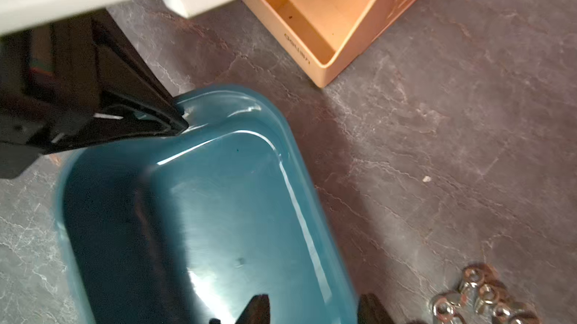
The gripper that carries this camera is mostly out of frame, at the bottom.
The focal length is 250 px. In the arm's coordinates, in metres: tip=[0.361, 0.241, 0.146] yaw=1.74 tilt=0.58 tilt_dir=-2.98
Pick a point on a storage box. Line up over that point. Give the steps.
Storage box: at (325, 0)
Going straight down, the gripper lands at: (310, 246)
Error right in the picture ≈ 0.013 m
Error up in the picture ≈ 0.216 m
Picture right, in the arm's axes = (cos(yaw), sin(yaw)) = (cos(1.74), sin(1.74)) = (-0.168, 0.986)
Picture up, in the arm's axes = (-sin(yaw), cos(yaw)) = (-0.986, -0.168)
Move = error right × picture right + error up × picture up = 0.013 × (-0.168, 0.986) + 0.216 × (-0.986, -0.168) = (-0.215, -0.023) m
Goal = tip + move = (0.361, 0.241) + (-0.215, -0.023) = (0.146, 0.218) m
Length of the move = √((-0.215)² + (-0.023)²) = 0.216 m
Already lined up (within 0.02 m)? 0.216 ≥ 0.02, so no
